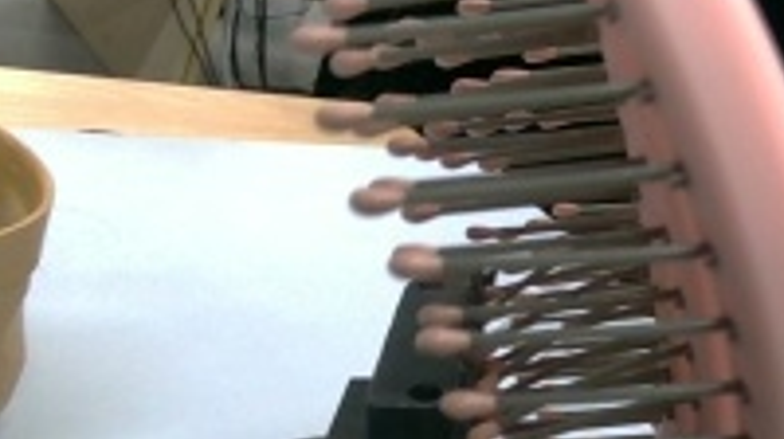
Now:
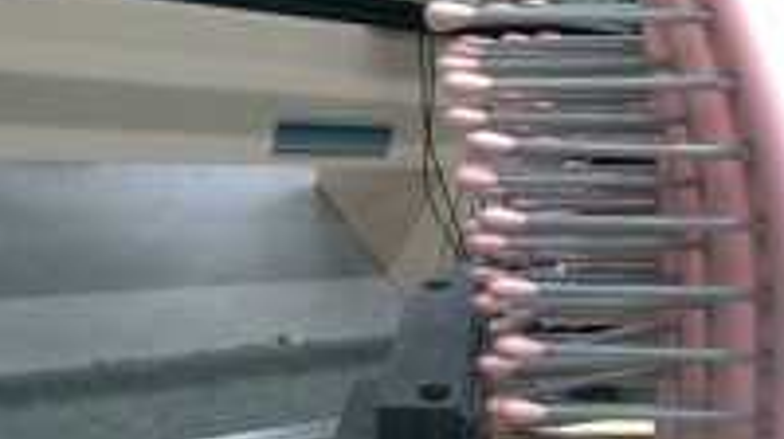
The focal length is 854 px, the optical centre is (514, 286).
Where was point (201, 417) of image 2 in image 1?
out of view
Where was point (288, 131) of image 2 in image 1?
out of view
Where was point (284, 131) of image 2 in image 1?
out of view
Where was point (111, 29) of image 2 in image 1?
out of view
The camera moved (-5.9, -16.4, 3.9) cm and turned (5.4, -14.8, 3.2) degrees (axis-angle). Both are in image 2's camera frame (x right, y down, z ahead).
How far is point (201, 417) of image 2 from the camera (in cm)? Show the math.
Match in image 1: out of view, so can't triangulate
Depth ≈ 134.6 cm
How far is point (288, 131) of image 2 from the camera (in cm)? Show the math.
Match in image 1: out of view, so can't triangulate
Depth ≈ 140.5 cm
